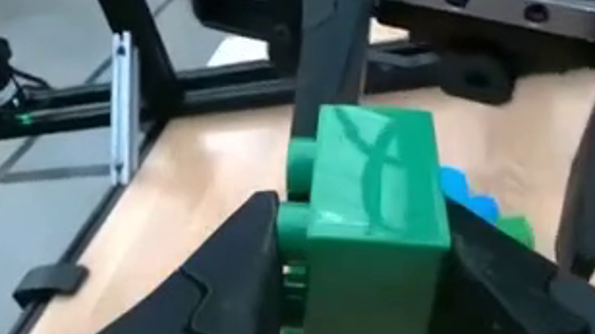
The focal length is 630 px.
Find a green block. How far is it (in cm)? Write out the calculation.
Position in the image: (368, 192)
Opposite edges: (305, 271), (435, 292)
Apparent span = √((435 - 305)² + (292 - 271)²) = 132 px
Real span ≈ 1.9 cm
Distance = focal length · real span / apparent span = 630 · 1.9 / 132 = 9.1 cm
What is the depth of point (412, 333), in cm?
8.9
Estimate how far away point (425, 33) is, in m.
0.184
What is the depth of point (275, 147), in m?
0.573
